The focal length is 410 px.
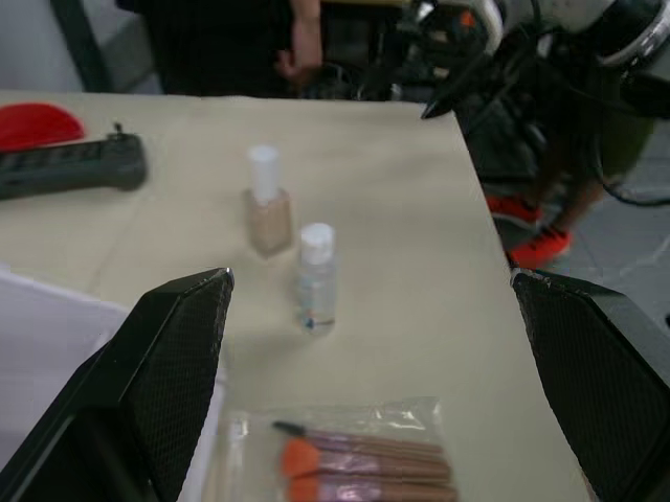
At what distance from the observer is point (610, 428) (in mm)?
65

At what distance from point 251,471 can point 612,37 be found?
422mm

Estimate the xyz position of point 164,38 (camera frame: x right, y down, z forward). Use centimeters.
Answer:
(-38.1, -47.8, 92.9)

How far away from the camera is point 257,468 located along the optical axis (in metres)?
0.265

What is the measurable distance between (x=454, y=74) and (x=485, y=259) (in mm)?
175

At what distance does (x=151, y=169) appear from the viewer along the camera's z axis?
51.3 cm

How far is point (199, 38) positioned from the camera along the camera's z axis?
909mm

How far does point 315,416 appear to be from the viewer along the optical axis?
0.948ft

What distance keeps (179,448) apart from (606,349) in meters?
0.073

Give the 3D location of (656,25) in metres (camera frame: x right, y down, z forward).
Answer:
(0.244, -0.167, 0.305)

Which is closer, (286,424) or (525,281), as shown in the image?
(525,281)

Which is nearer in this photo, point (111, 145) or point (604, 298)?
point (604, 298)

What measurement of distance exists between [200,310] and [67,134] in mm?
570

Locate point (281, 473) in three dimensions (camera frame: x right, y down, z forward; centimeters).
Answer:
(-3.3, 14.4, 26.3)

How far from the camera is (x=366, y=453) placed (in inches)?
10.64

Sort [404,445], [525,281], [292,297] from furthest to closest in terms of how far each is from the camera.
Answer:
[292,297], [404,445], [525,281]

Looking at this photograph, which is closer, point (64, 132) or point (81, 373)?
point (81, 373)

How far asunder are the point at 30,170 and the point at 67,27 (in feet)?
2.704

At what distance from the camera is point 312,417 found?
288 millimetres

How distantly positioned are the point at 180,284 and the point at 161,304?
0.011 metres

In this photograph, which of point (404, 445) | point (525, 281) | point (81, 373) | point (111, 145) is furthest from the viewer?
point (111, 145)

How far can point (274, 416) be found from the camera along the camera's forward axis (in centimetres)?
28.9

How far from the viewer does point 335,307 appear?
0.360m
